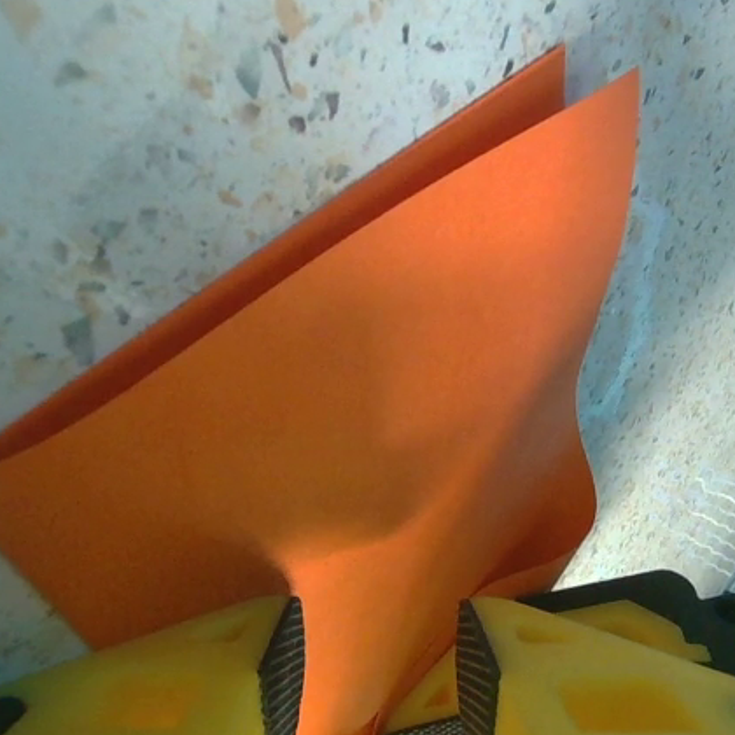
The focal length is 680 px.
How much farther forward along the approach axis is the orange paper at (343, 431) than the fingertips?
Answer:
0.7 centimeters
How far apart sideways are the gripper tips and the orange paper, and in what direction?
Answer:
left: 0.5 centimeters
Relative to the claw's center line in the wrist camera, how far up or down is the orange paper?
Answer:
up: 2.7 centimeters
